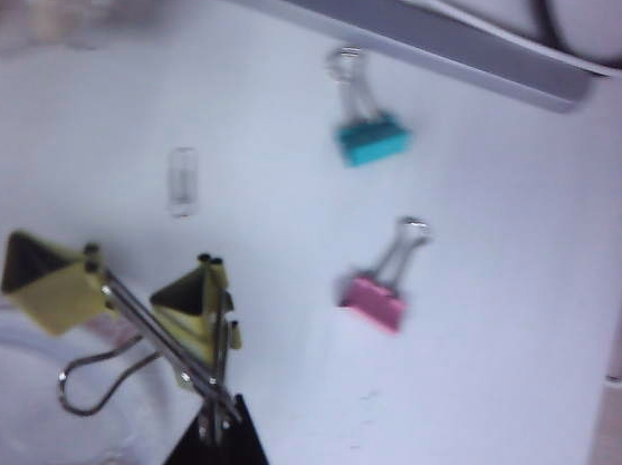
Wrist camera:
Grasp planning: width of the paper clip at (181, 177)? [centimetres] 1.2cm.
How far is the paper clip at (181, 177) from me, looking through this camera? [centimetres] 20.9cm.
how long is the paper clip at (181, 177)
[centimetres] 2.8cm.
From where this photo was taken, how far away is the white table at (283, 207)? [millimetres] 215mm.
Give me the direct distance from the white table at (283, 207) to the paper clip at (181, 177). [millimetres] 44mm.
